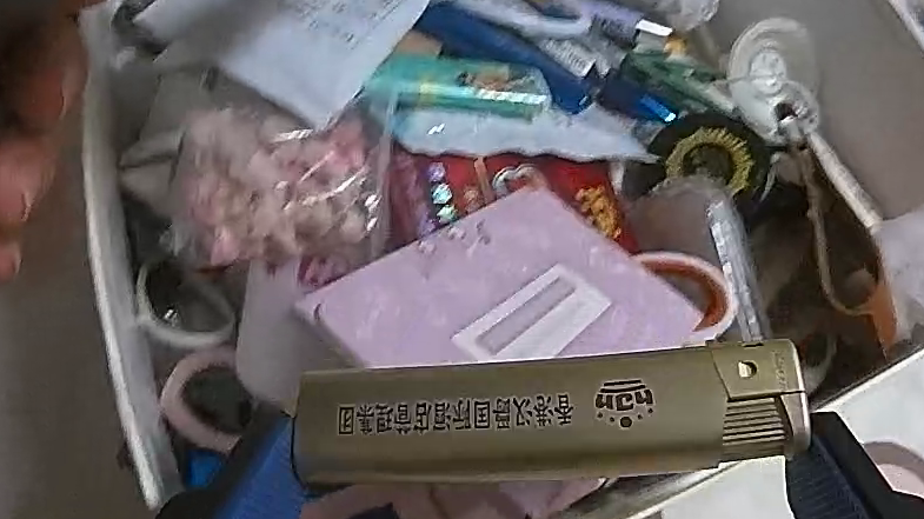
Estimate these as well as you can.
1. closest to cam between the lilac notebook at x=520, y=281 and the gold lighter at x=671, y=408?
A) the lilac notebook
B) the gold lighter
B
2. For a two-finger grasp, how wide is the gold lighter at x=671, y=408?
1.8 cm
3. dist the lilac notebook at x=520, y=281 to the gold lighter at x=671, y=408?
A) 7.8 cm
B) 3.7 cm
A
